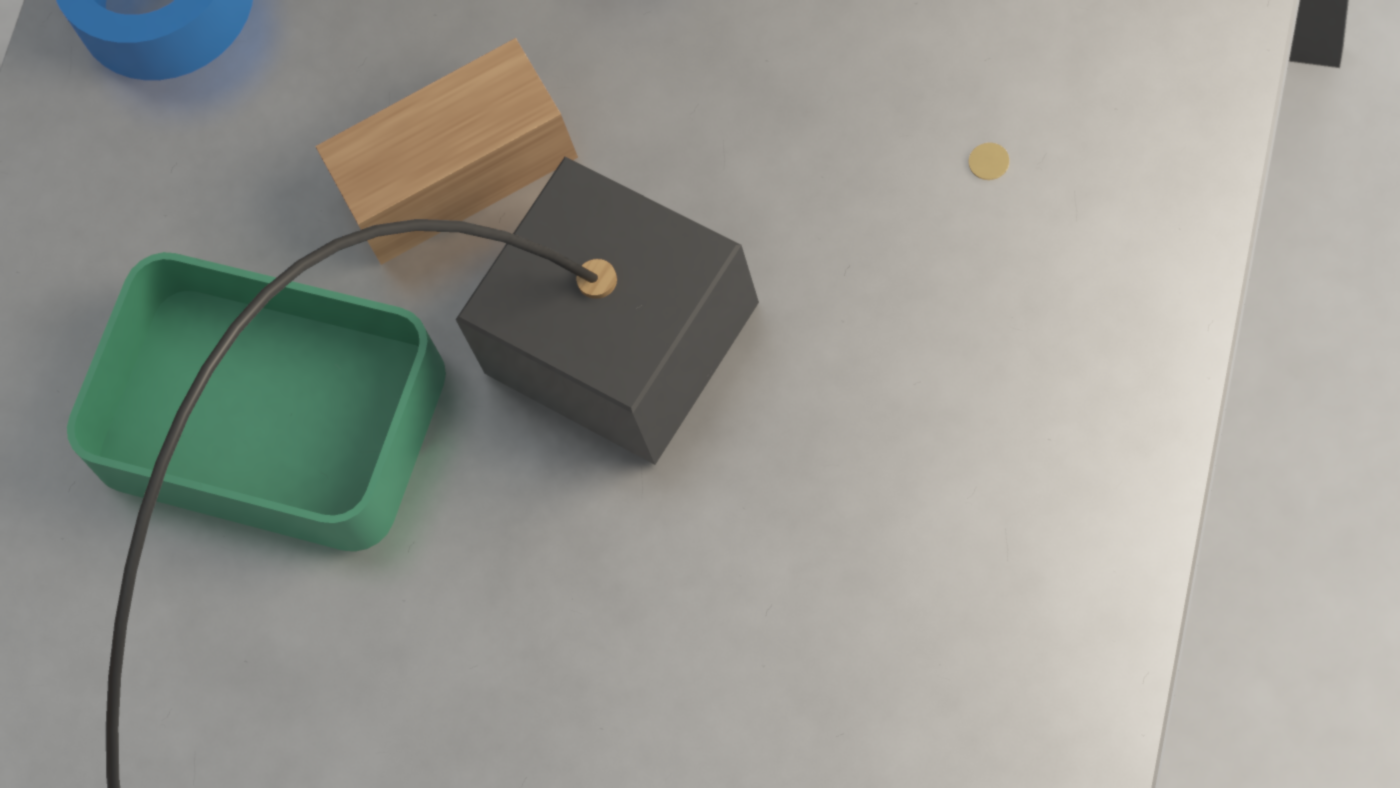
Question: What distance separates the block near x=449, y=148 from the camera? In m, please.
Answer: 1.74m.

Question: How far is the tray near x=270, y=409 away from the coin near x=989, y=161? In m, please.
Answer: 0.44m.

Question: In this picture, how far from the camera is the coin near x=989, y=161? In m, please.
Answer: 1.75m.

Question: Find the distance between the tray near x=270, y=409 and the camera. In m, please.
Answer: 1.75m.

Question: Determine whether the spot at x=1205, y=491 is located at a distance greater than 1m from the camera.
Answer: Yep.

Question: Say the depth of the spot at x=550, y=408. In m, please.
Answer: 1.73m.

